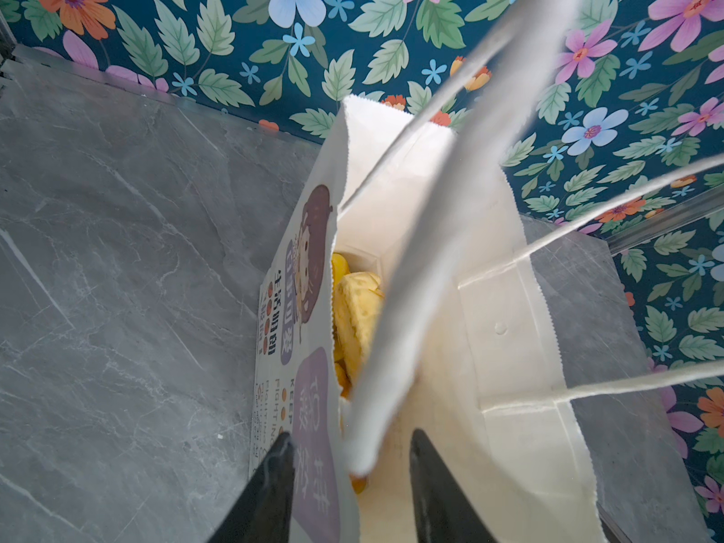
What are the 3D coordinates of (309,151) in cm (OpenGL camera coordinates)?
(-8.8, 18.5, -50.0)

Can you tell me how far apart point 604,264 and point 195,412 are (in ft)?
2.792

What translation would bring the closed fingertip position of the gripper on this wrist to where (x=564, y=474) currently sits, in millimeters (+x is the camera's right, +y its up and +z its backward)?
(100, -39, -53)

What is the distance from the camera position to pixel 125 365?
299mm

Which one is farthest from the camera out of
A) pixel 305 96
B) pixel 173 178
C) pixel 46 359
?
pixel 305 96

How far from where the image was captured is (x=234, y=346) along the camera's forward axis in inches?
13.57

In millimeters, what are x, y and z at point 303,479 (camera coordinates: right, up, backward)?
(-24, -79, -122)

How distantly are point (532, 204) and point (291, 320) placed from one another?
2.183ft

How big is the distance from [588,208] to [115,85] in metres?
0.893

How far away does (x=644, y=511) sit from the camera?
492mm

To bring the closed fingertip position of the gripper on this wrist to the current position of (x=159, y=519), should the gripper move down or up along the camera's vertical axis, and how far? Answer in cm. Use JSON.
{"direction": "down", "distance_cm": 15.9}

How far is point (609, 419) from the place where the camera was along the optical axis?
53.6cm

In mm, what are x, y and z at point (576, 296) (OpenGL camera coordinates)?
(438, -47, -629)

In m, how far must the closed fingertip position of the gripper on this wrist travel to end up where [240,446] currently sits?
0.279

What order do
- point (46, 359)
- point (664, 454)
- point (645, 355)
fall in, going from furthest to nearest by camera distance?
point (645, 355), point (664, 454), point (46, 359)

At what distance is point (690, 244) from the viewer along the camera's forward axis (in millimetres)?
663

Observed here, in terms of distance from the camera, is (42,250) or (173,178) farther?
(173,178)

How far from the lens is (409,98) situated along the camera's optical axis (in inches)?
18.33

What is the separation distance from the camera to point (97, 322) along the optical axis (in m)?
0.303

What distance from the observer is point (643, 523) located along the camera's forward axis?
482 mm

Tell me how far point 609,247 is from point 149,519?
995 mm

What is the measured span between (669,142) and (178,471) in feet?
2.738

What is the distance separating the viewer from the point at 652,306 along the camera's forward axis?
70.5 cm

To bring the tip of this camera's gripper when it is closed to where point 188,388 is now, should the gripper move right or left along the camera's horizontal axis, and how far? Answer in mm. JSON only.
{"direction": "left", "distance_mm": 180}

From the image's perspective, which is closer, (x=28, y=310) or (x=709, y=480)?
(x=28, y=310)

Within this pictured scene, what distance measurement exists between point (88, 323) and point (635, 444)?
0.829 m

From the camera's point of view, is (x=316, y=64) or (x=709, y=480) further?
(x=709, y=480)
